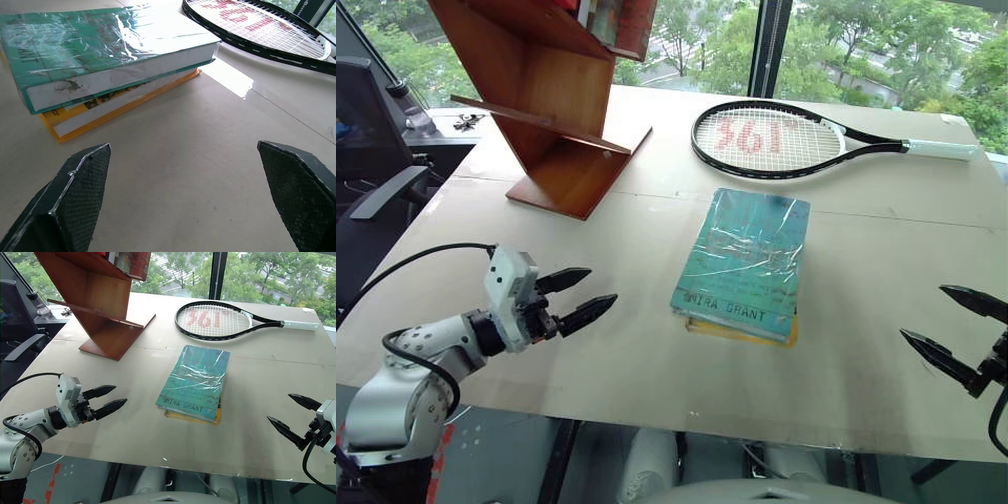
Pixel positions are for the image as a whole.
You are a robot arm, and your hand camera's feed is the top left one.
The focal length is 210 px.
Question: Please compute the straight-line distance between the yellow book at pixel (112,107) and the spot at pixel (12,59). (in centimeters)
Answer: 9.2 cm.

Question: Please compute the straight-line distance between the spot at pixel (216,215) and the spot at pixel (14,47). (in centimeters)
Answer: 22.6 cm.

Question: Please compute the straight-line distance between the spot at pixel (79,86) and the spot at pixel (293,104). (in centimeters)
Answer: 28.5 cm.

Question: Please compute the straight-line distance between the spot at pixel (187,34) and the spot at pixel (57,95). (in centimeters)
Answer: 16.9 cm.

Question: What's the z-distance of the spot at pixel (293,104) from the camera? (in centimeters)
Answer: 29.8 cm.

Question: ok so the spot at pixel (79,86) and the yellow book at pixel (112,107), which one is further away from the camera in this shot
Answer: The yellow book at pixel (112,107).

